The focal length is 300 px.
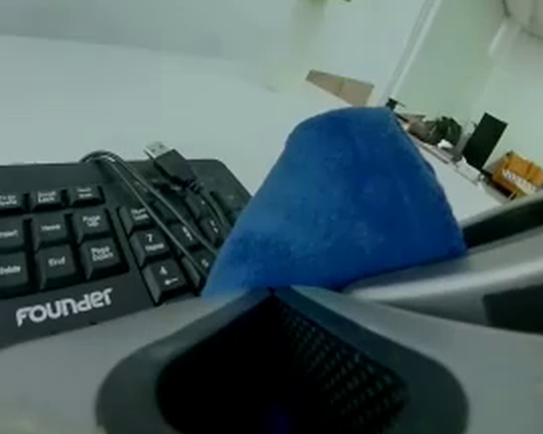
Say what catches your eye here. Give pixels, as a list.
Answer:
- coiled black cable (142, 186)

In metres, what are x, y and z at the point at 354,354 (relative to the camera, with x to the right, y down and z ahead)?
(0.020, 0.035, 0.075)

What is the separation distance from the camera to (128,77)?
345 millimetres

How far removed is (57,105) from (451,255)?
0.324 m

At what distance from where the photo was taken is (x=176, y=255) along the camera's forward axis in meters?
0.146

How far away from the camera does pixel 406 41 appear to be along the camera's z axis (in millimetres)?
1410

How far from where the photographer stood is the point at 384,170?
91mm

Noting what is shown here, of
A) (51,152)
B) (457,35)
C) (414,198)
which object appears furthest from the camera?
(457,35)

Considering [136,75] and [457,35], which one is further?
[457,35]

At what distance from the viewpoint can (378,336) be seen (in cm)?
7.8

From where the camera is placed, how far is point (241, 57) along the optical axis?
0.784 meters

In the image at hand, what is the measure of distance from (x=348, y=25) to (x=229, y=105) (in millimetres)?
931

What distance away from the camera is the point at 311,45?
457mm

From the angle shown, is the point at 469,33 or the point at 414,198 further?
the point at 469,33

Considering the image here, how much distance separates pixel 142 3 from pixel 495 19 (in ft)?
14.966

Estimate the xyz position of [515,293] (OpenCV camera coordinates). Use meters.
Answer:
(0.055, 0.021, 0.061)

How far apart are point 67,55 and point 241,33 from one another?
1.737ft

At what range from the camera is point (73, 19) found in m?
0.449
